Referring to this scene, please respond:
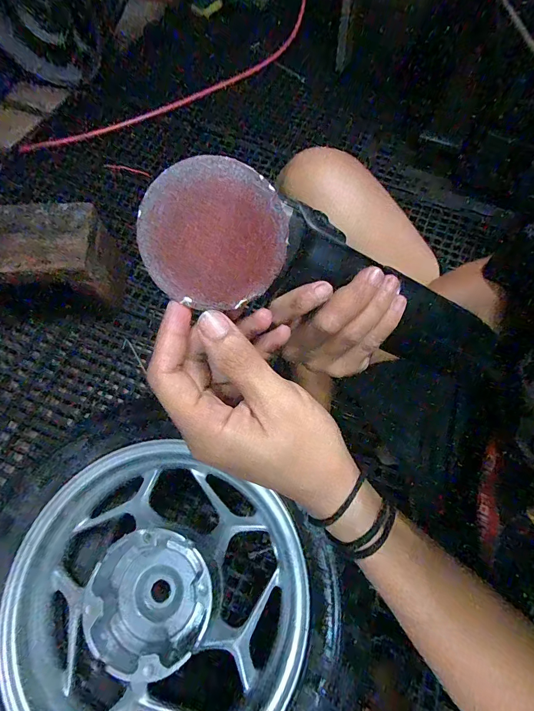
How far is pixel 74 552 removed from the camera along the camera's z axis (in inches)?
19.27

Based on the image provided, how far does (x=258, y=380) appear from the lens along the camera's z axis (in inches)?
7.17

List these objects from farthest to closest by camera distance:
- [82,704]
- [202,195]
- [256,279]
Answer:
[82,704]
[256,279]
[202,195]

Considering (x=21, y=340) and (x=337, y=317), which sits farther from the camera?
(x=21, y=340)

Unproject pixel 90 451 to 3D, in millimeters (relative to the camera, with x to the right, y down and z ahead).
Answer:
(-347, 189, 718)

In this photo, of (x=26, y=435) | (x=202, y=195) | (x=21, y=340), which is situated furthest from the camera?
(x=21, y=340)

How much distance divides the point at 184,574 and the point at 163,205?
0.439m

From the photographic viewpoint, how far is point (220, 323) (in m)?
0.190

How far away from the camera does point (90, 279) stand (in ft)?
2.344

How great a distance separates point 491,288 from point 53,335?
865 mm

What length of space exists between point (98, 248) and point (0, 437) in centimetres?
44.4

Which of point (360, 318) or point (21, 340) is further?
point (21, 340)

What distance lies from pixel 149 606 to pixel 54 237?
2.122 feet

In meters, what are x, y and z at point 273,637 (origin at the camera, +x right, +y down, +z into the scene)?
(0.007, 0.336, 0.434)

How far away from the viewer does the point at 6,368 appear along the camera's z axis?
820 millimetres

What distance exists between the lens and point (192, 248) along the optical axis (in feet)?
0.605

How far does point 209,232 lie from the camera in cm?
18.2

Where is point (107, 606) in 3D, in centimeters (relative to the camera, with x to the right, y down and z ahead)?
(-18.8, 29.5, 42.9)

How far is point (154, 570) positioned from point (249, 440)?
14.81 inches

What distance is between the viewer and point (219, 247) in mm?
187

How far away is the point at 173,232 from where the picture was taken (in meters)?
0.179

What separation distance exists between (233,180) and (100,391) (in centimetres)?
72.2
